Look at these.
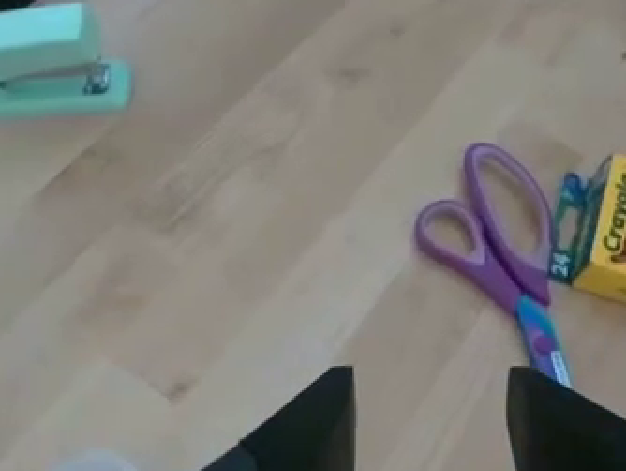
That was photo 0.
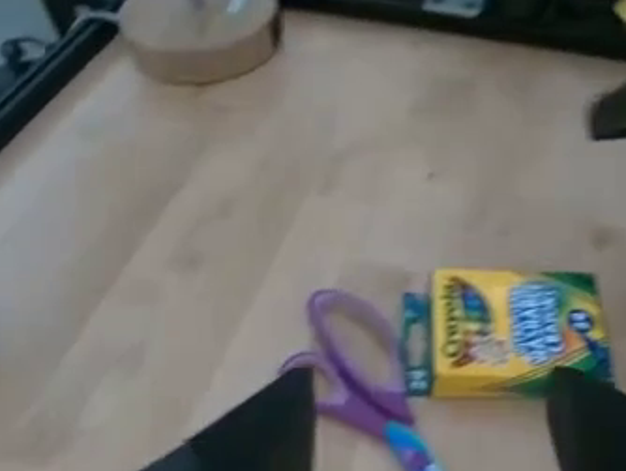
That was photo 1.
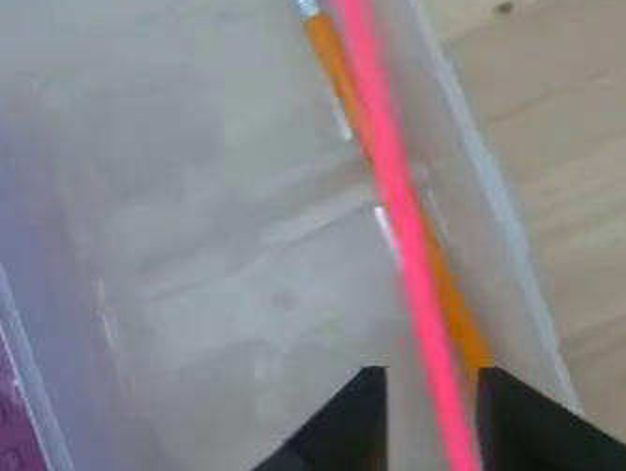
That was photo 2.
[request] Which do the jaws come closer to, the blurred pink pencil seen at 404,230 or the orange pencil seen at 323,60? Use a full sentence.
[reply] Among the blurred pink pencil seen at 404,230 and the orange pencil seen at 323,60, the end effector's fingertips are closer to the blurred pink pencil.
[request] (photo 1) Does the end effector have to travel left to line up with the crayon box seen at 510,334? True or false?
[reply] false
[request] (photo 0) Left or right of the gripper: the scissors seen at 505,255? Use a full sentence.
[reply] In the photo, the scissors seen at 505,255 is found to the right of the gripper.
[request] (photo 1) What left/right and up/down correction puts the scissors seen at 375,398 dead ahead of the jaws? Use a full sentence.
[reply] To point right at the scissors seen at 375,398, I need to shift 1.3 centimeters left and 11.5 centimeters down.
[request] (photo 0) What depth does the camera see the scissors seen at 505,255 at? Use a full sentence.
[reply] The distance from the camera to the scissors seen at 505,255 is 31.6 centimeters.
